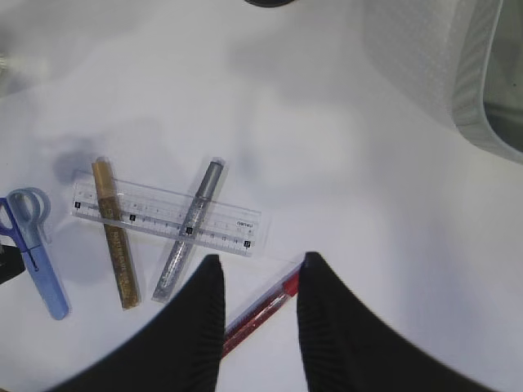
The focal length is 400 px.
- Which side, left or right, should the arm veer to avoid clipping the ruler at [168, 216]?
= right
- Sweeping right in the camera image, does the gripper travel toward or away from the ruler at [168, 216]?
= away from
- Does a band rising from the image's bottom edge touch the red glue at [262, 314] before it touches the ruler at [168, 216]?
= yes
